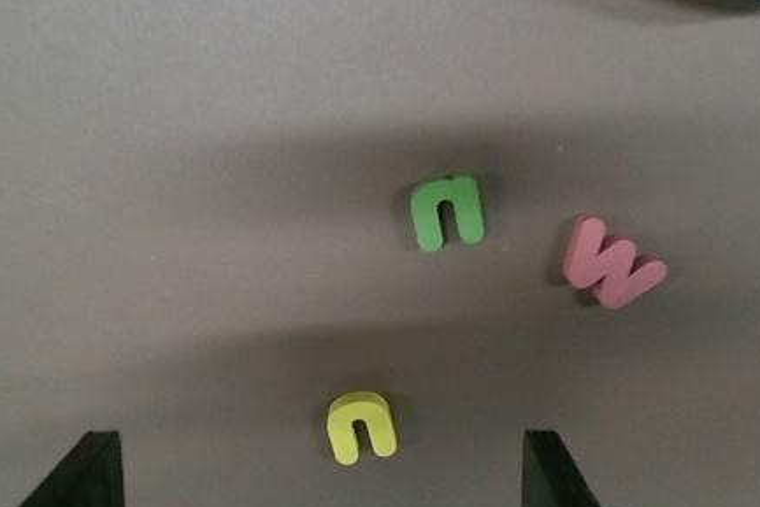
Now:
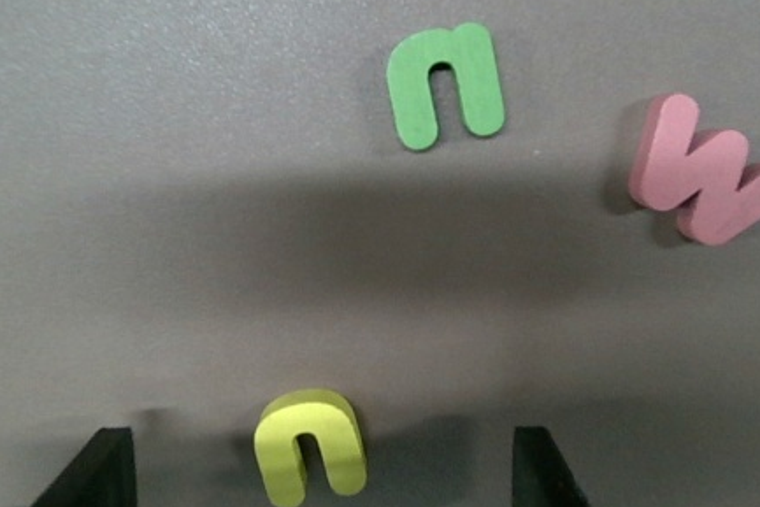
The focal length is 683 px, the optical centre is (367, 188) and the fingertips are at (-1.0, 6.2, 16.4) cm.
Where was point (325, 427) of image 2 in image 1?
[371, 416]
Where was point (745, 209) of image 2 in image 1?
[633, 287]
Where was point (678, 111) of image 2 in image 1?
[592, 228]
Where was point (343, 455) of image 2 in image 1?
[382, 433]
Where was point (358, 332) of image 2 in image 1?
[392, 358]
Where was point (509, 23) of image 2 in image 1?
[488, 170]
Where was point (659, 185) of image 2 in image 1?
[579, 273]
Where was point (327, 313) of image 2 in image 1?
[372, 346]
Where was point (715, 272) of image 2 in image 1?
[615, 322]
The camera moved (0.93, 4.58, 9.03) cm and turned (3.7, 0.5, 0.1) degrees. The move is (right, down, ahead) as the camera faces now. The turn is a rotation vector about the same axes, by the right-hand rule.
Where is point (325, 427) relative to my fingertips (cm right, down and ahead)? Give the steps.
Match in image 1: (371, 416)
Lens distortion: small
With the camera's turn undone = (371, 416) rotated by (-3.7, -0.5, -0.1) degrees = (366, 466)
Parallax in x = 366 - 325 = 41 px
Pixels from centre = 366 - 367 = -1 px
Depth = (focal length * move right - pixels from centre * move ahead) / parallax = (683 * 0.93 - (-1) * 9.03) / 41 = (635.19 - (-9.03)) / 41 = 644.22 / 41 = 15.7 cm
Right of the camera = (x - centre x) * depth / focal length = (325 - 367) * 15.7 / 683 = -1.0 cm
Down from the camera = (y - centre y) * depth / focal length = (427 - 188) * 15.7 / 683 = 5.5 cm
From the fingertips = (right, down, depth) - fingertips = (-1.0, 5.5, 15.7) - (-1.0, 6.2, 16.4) = (0.0, -0.7, -0.7) cm
Would closing now pinch that exact spot? yes
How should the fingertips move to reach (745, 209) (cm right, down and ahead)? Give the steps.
Match in image 1: (633, 287)
Lens distortion: small
With the camera's turn undone = (633, 287) rotated by (-3.7, -0.5, -0.1) degrees = (629, 332)
Parallax in y = 332 - 209 = 123 px
Pixels from centre = 332 - 188 = 144 px
Depth = (focal length * move down - pixels from centre * move ahead) / parallax = (683 * 4.58 - 144 * 9.03) / 123 = (3128.14 - 1300.32) / 123 = 1827.82 / 123 = 14.9 cm
Right of the camera = (x - centre x) * depth / focal length = (745 - 367) * 14.9 / 683 = 8.2 cm
Down from the camera = (y - centre y) * depth / focal length = (209 - 188) * 14.9 / 683 = 0.5 cm
From the fingertips = (right, down, depth) - fingertips = (8.2, 0.5, 14.9) - (-1.0, 6.2, 16.4) = (9.2, -5.7, -1.5) cm
Would closing now pinch that exact spot? no
